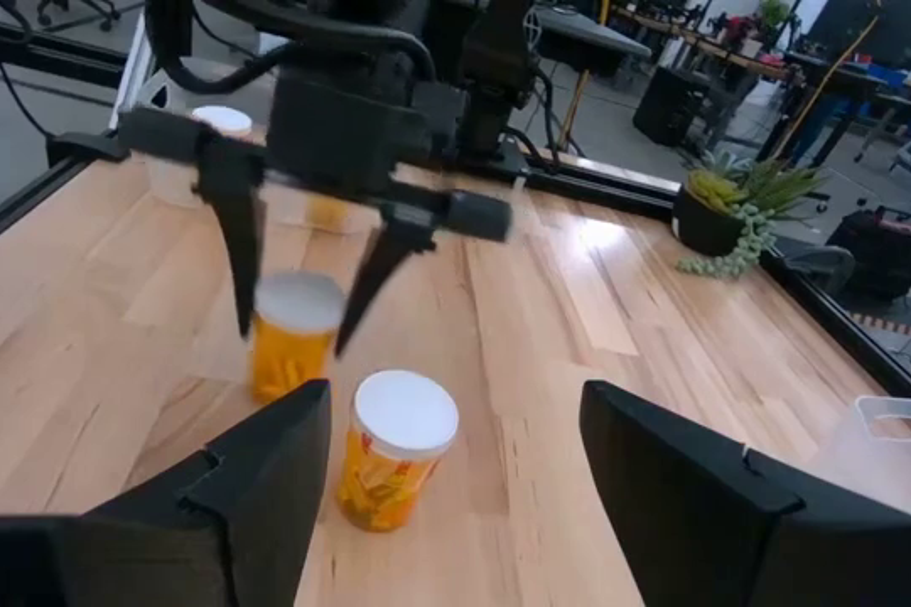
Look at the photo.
How far is the white cap at column 405, row 407 laterally from where the fingertips are? 1.4 centimeters to the left.
How far ahead of the fingertips is the white cap at column 405, row 407, measured along the gripper's pointing direction? 10.7 centimeters.
Tool frame: the white cap at column 405, row 407's up/down offset from the tool axis? 6.5 centimeters down.
